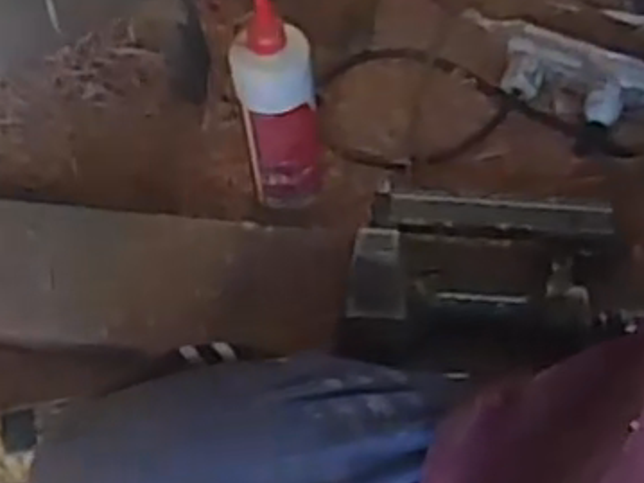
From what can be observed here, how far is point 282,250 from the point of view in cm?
93.3

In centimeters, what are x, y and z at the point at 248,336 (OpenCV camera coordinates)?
(-6.3, 8.2, 92.0)

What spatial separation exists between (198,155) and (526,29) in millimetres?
356

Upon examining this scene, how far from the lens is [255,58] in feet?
2.919

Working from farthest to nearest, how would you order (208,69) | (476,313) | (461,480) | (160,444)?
(208,69) > (476,313) > (160,444) > (461,480)

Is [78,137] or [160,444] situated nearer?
[160,444]

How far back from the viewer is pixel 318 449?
0.625 metres

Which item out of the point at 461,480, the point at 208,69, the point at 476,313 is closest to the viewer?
the point at 461,480

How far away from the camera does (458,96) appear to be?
3.617 feet

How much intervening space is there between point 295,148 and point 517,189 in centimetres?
22.5

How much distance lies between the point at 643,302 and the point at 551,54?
0.275 m

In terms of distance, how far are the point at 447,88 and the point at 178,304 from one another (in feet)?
1.235

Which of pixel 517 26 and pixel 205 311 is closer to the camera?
pixel 205 311

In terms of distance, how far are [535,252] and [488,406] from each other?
1.143ft

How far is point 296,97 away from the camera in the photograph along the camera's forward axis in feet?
3.003

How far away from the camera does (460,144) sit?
1.068 metres

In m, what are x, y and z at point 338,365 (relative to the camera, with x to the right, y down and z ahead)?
(0.010, 0.077, 0.664)

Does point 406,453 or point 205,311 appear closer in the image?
point 406,453

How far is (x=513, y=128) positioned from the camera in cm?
107.3

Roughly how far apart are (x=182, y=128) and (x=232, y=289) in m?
0.254

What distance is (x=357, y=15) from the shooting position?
1.160 meters

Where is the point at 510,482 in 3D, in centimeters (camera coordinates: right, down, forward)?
(9.5, 12.1, 53.5)

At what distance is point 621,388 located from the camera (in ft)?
1.860
